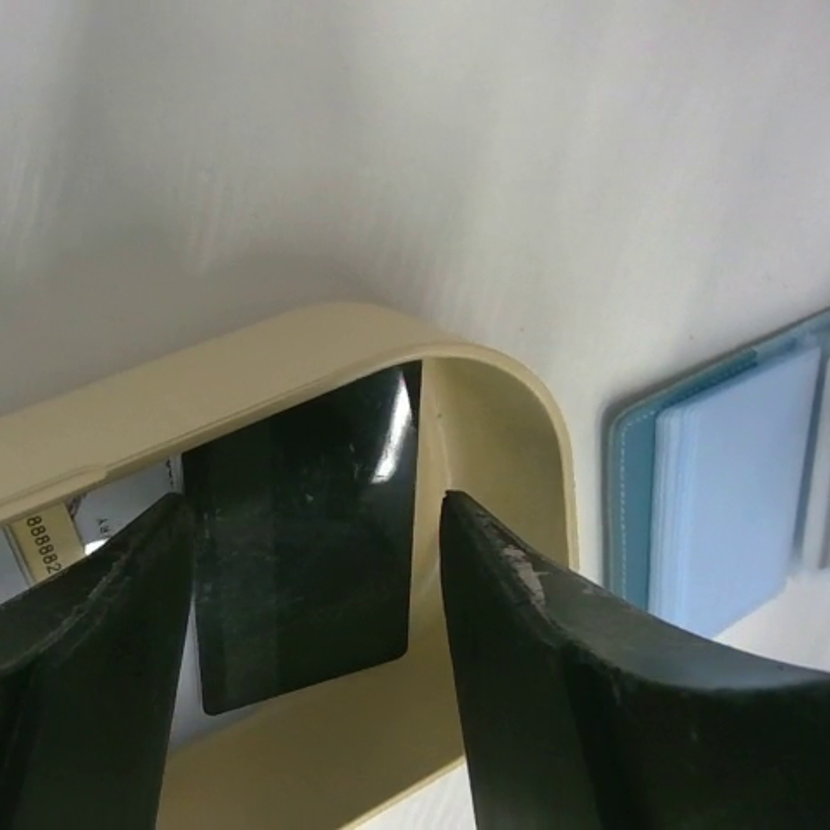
Query: Does the claw lie to the left of the tan tray at (101, 417) here?
A: Yes
B: No
Result: B
Query: To line up with the pale printed card at (12, 545), should the gripper slide right or left?
A: left
B: right
Result: A
Query: Starting at the pale printed card at (12, 545) in the picture, would you move down or up to reach the tan tray at (101, 417)?
A: up
B: down
Result: A
